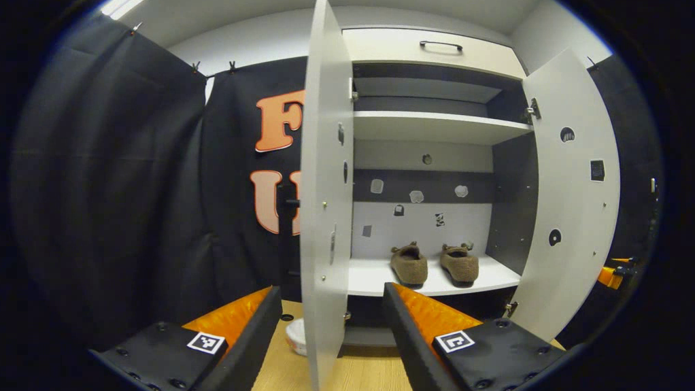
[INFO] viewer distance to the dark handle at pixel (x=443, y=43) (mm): 433
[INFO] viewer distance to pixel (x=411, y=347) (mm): 73
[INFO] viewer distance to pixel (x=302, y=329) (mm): 490
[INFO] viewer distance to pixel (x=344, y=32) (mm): 478
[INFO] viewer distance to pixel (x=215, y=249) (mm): 860
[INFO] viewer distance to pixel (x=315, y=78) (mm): 190
